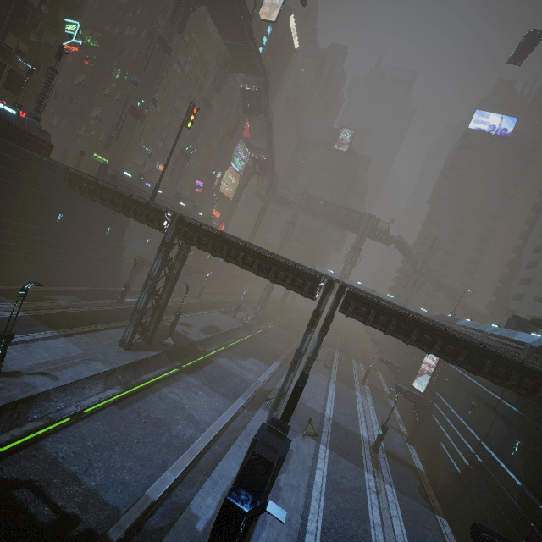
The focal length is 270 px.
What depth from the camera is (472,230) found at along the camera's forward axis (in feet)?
226

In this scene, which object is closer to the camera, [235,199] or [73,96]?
[73,96]

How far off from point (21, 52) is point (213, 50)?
111 feet

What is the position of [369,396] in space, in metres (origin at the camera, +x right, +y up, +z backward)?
(13.27, -16.91, -36.44)

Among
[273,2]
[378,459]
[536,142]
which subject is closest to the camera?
[378,459]

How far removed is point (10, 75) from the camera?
26531 millimetres

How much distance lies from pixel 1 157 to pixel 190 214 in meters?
25.5

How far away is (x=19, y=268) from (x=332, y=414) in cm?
3264

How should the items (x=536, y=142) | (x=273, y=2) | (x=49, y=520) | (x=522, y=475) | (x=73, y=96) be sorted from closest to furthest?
(x=49, y=520), (x=522, y=475), (x=73, y=96), (x=273, y=2), (x=536, y=142)

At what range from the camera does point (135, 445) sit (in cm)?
1539

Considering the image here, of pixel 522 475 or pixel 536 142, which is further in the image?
pixel 536 142

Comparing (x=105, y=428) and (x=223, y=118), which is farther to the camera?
(x=223, y=118)

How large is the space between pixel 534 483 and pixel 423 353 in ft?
73.6

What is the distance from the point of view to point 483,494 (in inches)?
647

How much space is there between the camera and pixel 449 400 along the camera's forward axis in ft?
82.0

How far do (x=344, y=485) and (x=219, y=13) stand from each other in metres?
51.7

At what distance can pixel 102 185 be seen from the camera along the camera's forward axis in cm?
2350

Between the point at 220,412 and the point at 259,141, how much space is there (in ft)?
168

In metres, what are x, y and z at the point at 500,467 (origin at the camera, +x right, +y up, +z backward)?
(13.58, -11.62, -16.06)

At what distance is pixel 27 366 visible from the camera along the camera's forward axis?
16188 millimetres

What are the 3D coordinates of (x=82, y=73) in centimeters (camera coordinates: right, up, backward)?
(-2555, 2682, -3675)

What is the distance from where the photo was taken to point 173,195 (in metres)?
45.1

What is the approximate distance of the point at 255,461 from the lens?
36.2 ft
